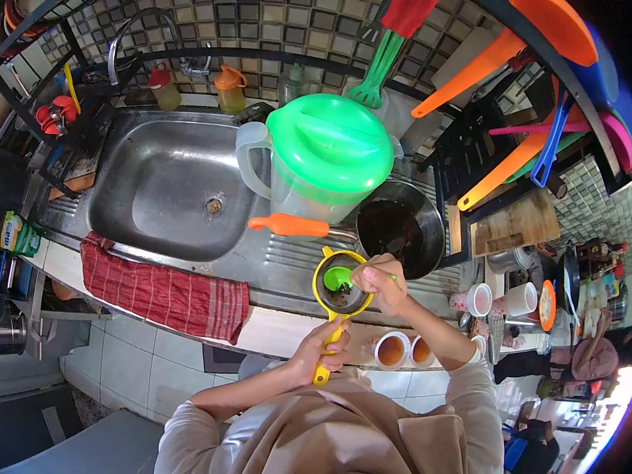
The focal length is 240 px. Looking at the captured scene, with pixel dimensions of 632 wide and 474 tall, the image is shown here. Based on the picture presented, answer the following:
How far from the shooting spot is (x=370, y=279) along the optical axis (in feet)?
0.828

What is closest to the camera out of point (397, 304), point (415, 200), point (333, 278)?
point (397, 304)

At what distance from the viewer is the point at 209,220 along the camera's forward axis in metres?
0.596

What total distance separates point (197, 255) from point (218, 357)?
86.8cm

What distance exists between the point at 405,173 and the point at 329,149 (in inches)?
15.74

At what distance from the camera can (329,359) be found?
0.316m

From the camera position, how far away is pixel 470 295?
0.439 meters

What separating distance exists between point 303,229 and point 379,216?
0.397 meters

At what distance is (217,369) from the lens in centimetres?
108.1

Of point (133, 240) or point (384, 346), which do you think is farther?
point (133, 240)

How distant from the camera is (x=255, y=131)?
0.262 metres

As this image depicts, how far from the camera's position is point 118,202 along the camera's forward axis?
1.702 feet

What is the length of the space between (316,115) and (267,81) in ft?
1.180

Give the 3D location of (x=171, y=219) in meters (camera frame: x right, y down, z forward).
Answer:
(-0.383, -0.048, 0.566)

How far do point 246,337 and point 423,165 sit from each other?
619mm

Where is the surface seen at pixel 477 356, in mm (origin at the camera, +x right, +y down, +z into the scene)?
(275, 191, 300)

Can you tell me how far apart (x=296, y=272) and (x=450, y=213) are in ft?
1.178

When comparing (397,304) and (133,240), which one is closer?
(397,304)

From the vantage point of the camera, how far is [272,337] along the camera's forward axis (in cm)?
41.7

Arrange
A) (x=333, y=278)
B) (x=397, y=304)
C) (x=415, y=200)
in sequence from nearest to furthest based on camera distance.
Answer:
(x=397, y=304)
(x=333, y=278)
(x=415, y=200)

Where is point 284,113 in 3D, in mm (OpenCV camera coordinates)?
(-35, -151, 267)

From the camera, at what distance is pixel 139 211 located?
1.805 feet
